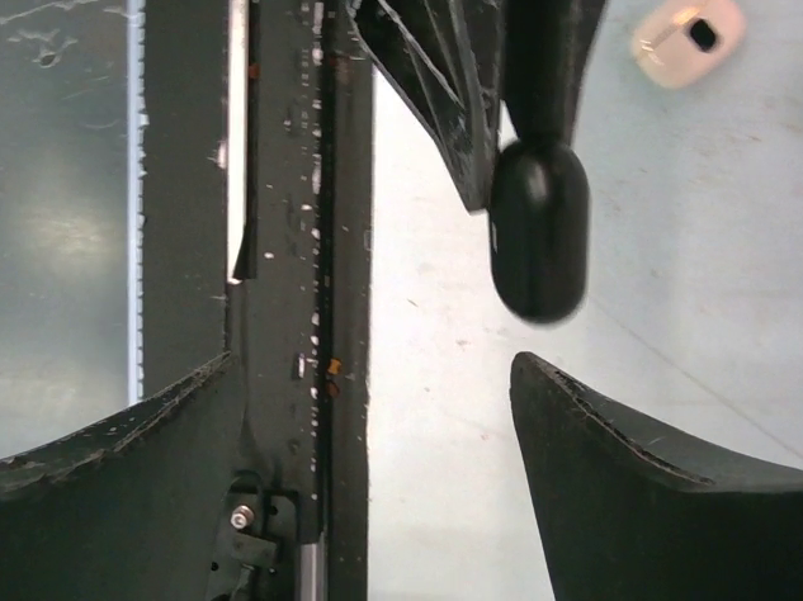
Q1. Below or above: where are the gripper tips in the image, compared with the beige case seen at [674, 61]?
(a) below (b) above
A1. a

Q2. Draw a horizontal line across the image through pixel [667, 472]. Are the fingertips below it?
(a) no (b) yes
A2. a

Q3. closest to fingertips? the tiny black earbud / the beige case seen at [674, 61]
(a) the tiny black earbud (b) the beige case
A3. a

